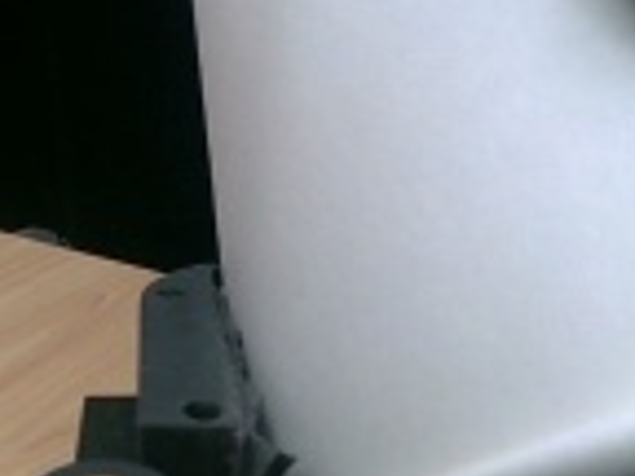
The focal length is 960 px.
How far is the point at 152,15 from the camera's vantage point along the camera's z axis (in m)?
1.153

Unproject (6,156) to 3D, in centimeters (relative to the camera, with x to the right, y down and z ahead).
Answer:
(-45.6, -12.1, 135.6)

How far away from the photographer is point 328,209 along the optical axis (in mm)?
85

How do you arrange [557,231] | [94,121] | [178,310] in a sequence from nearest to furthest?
[557,231] → [178,310] → [94,121]

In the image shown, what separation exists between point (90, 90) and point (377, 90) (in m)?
1.221

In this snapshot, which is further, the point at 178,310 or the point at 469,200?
the point at 178,310

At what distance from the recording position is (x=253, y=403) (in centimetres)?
9.0

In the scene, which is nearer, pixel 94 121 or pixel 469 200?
pixel 469 200

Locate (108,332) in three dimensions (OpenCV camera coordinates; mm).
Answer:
(-98, 44, 436)

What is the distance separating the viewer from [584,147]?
2.81 inches

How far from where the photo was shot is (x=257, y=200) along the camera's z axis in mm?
94

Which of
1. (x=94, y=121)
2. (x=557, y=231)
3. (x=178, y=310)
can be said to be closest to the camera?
(x=557, y=231)

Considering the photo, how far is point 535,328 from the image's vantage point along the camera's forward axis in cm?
7.0

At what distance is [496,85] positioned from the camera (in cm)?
7.6

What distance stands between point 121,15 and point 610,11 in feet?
3.816

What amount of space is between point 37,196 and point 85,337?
1019 millimetres

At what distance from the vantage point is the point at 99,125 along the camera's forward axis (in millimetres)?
1265

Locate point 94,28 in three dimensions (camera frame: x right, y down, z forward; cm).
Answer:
(-28.5, -26.7, 120.4)

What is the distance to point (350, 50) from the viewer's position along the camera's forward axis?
0.084 m

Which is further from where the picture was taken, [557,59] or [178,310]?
[178,310]

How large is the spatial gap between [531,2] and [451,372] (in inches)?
1.11

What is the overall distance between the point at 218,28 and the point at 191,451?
0.048 m
